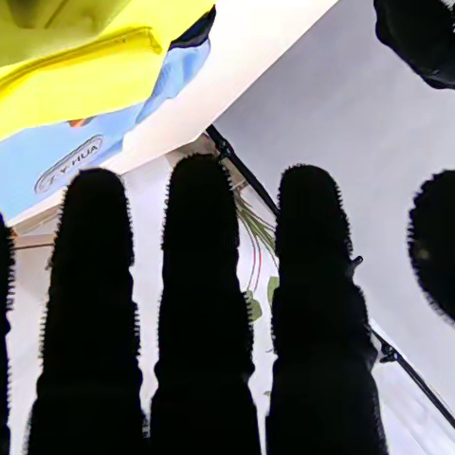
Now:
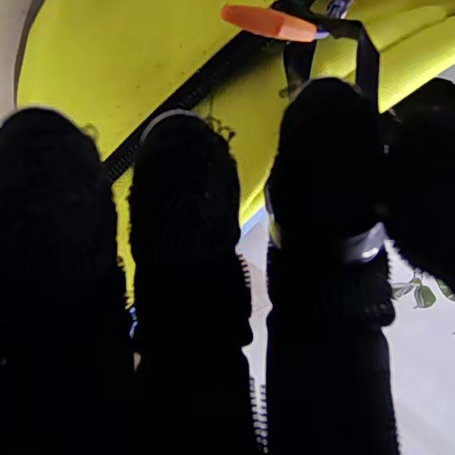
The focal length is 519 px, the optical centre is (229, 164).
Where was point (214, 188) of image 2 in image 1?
moved
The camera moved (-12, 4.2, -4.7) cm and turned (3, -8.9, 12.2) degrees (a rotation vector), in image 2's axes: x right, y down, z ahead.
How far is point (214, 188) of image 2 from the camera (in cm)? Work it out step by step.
Match in image 1: it moved, so can't triangulate
Depth ≈ 8.9 cm
